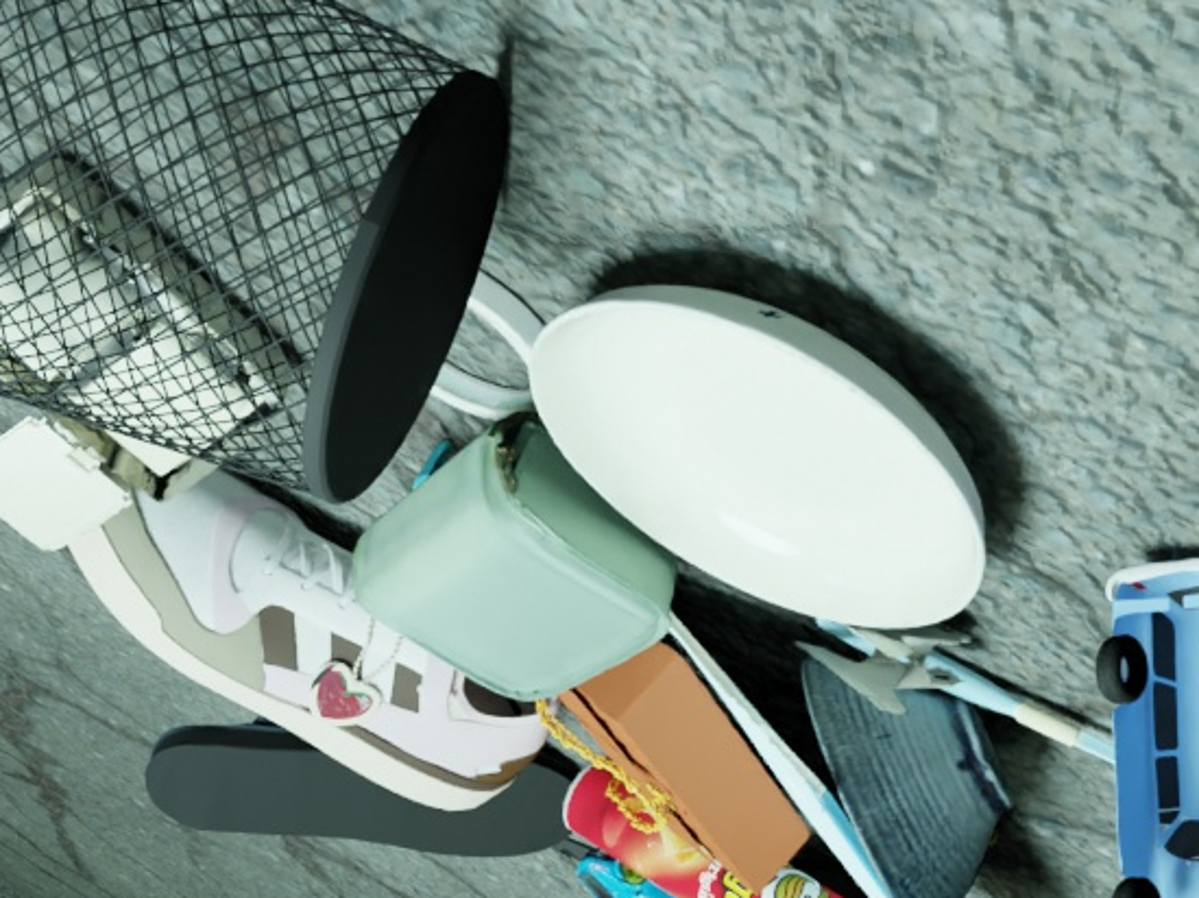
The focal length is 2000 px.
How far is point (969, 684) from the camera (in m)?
0.83
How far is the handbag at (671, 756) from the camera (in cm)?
102.7
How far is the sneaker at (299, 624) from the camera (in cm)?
105.1
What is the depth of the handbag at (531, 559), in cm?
84.5
